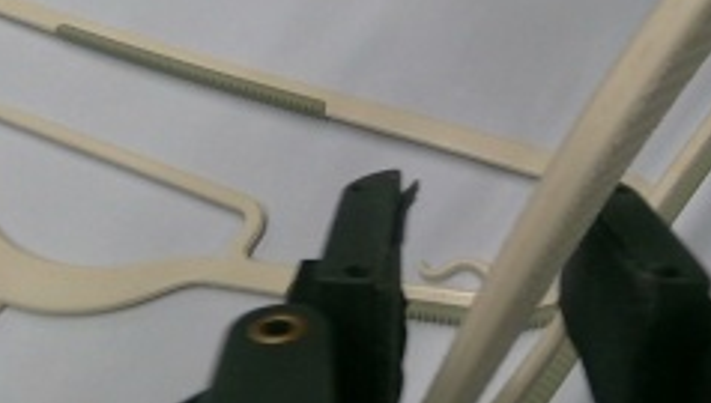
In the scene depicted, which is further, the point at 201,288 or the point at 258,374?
the point at 201,288

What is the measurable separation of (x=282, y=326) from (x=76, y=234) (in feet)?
0.672

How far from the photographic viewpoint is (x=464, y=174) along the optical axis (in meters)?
0.239

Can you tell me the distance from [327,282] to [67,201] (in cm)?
21.7

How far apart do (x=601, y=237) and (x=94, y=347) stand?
0.195 m

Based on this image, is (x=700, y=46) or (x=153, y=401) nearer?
(x=700, y=46)

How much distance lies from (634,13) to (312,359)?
25.2 cm

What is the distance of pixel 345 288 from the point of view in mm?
79

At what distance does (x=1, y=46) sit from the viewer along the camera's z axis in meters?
0.326

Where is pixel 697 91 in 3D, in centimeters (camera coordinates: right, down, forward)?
(13.3, -4.3, 23.9)

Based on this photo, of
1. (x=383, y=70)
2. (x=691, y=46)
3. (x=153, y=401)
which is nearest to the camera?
(x=691, y=46)

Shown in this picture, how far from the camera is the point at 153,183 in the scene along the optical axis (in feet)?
0.866

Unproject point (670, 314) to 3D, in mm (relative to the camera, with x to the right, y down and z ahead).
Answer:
(36, 13, 71)

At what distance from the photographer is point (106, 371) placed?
224mm

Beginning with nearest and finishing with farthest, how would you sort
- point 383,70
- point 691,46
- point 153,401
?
point 691,46 < point 153,401 < point 383,70

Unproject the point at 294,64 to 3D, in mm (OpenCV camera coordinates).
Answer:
(-26, -60, 285)

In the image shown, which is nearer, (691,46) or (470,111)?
(691,46)

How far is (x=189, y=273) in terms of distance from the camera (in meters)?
0.236

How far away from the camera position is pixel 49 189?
0.893 feet

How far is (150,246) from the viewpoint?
0.248 metres

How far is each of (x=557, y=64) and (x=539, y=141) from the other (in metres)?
0.041

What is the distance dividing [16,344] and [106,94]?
114mm

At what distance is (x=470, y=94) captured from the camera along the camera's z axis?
0.849 ft
